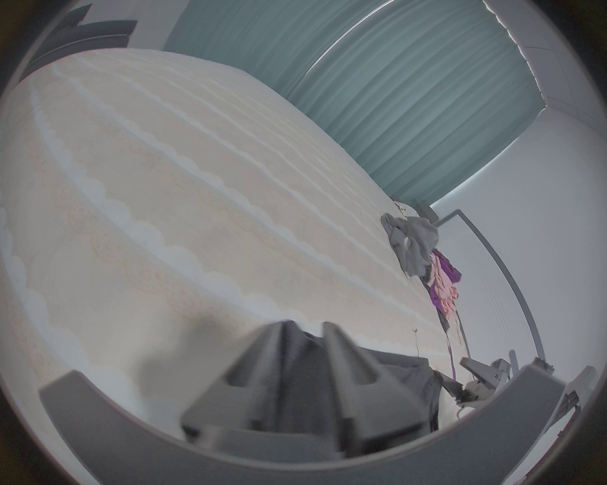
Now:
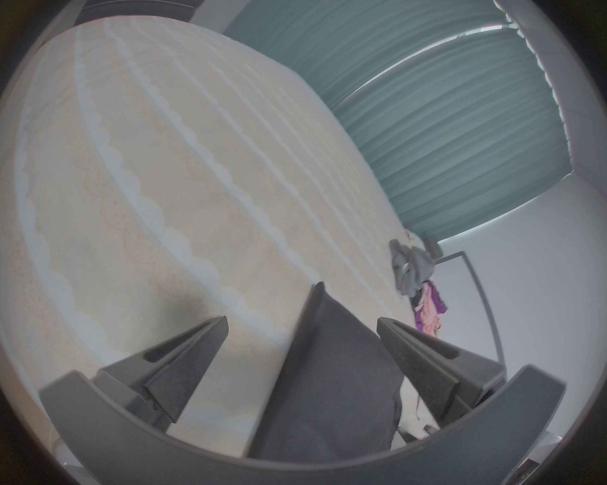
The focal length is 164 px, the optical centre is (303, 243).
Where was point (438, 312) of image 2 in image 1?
[453, 281]
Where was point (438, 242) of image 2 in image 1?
[431, 206]
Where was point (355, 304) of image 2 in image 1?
[351, 320]
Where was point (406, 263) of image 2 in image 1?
[406, 238]
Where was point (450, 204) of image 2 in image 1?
[433, 164]
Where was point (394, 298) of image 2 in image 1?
[403, 283]
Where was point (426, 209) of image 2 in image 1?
[409, 176]
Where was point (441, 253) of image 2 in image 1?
[436, 217]
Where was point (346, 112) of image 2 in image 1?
[303, 97]
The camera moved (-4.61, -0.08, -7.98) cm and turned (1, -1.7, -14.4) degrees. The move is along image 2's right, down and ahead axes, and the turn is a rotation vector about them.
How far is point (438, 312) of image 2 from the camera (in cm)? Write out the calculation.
In image 1: (453, 281)
Lens distortion: too large to triangulate
Depth ~ 51.8 cm
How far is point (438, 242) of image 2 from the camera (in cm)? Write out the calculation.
In image 1: (431, 206)
Lens distortion: too large to triangulate
Depth ~ 144.0 cm
